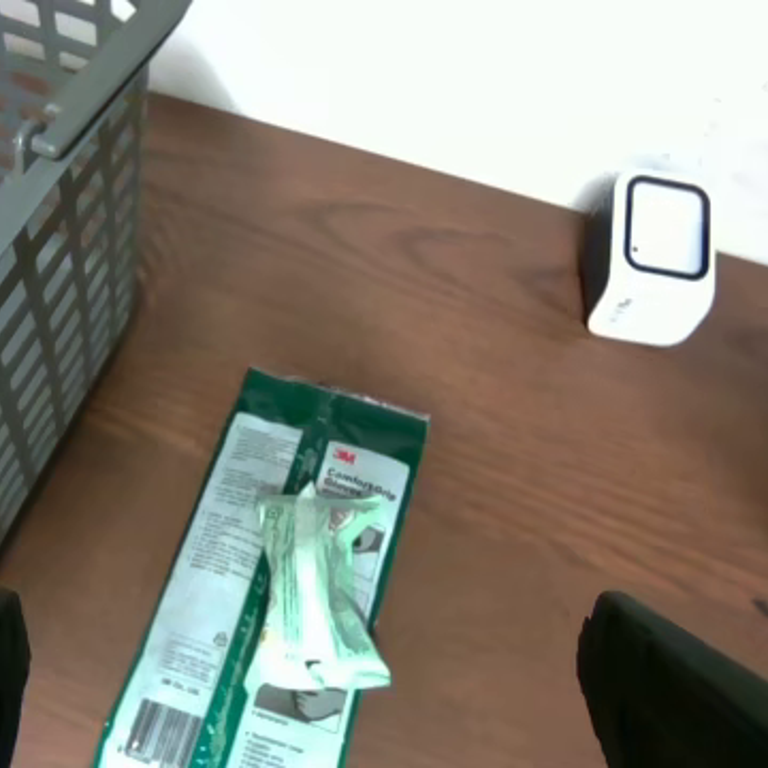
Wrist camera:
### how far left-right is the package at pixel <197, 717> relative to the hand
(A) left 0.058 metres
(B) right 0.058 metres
(A) left 0.058 metres

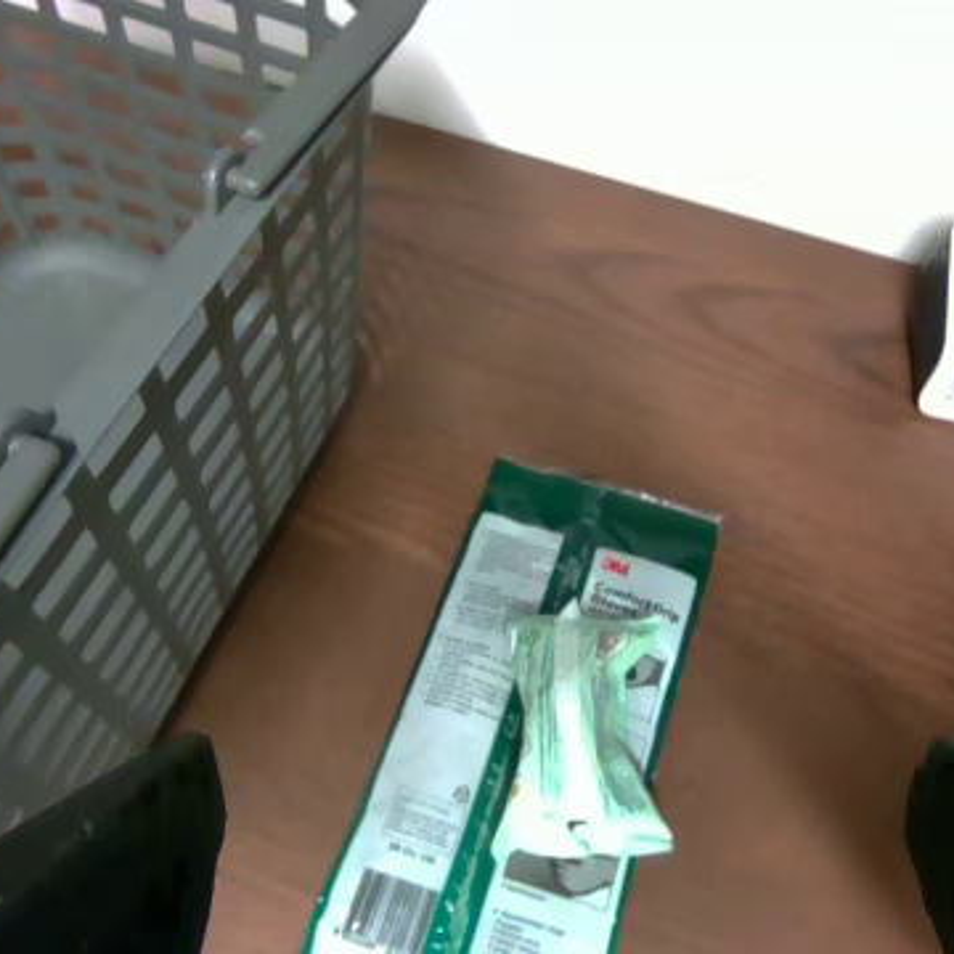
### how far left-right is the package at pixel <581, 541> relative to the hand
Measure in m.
Right 0.012 metres.

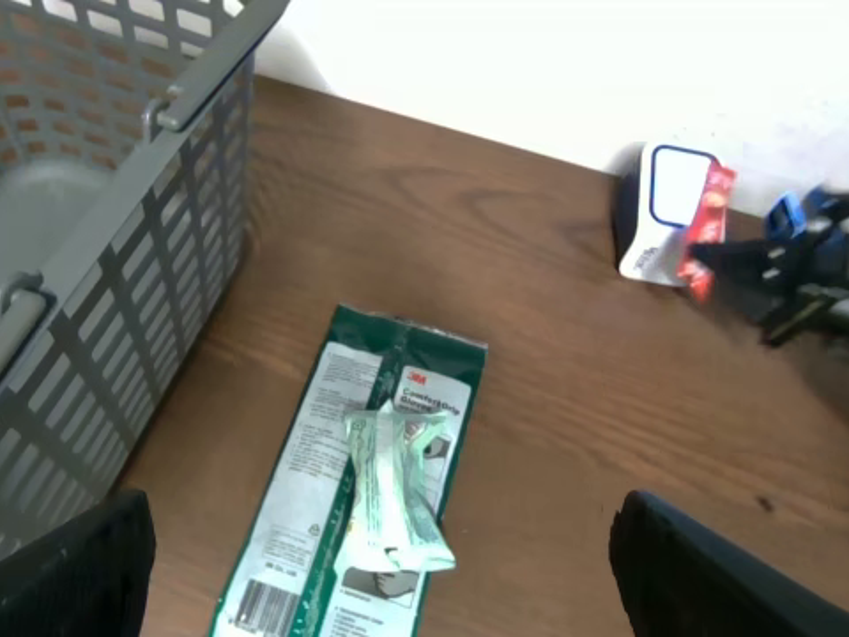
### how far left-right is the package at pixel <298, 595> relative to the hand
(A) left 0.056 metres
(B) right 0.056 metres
(A) left 0.056 metres

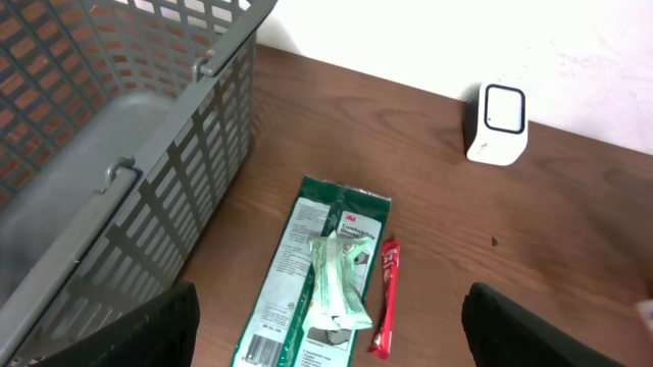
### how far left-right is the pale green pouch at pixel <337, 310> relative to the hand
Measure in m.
Right 0.011 metres.

